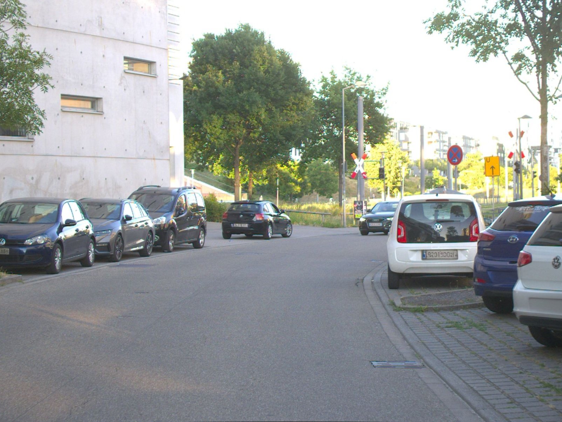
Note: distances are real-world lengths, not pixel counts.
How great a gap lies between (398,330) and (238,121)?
5241 cm

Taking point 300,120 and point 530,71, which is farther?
point 300,120

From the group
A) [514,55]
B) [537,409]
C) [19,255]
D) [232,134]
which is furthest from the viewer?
[232,134]

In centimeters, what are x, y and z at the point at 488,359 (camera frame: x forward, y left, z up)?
(1154, -199, -142)

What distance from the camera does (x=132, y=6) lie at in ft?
136

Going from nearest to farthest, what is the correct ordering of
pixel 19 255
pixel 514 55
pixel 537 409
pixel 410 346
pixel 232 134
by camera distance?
pixel 537 409 → pixel 410 346 → pixel 514 55 → pixel 19 255 → pixel 232 134

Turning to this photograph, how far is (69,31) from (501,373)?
98.8 feet

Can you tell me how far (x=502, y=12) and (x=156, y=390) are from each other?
37.0 feet

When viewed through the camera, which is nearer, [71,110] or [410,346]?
[410,346]

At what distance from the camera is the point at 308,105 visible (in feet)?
224

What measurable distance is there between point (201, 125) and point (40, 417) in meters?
58.8

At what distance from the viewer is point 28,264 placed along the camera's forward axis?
2274 centimetres

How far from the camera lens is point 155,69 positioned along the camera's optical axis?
43405 mm

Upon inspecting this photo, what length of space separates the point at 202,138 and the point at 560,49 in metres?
49.8

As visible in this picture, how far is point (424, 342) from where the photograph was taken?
1294 cm

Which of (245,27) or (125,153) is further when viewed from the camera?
(245,27)

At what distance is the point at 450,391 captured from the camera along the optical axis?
9957 millimetres

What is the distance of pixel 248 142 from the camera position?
68472mm

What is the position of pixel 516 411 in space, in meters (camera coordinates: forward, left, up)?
(8.80, -1.72, -1.46)

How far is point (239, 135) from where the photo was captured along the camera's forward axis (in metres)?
65.5

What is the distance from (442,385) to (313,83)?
193 ft

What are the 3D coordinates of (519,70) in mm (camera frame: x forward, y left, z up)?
(17505, -3475, 2022)

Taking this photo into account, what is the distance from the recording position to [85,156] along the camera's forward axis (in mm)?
39163
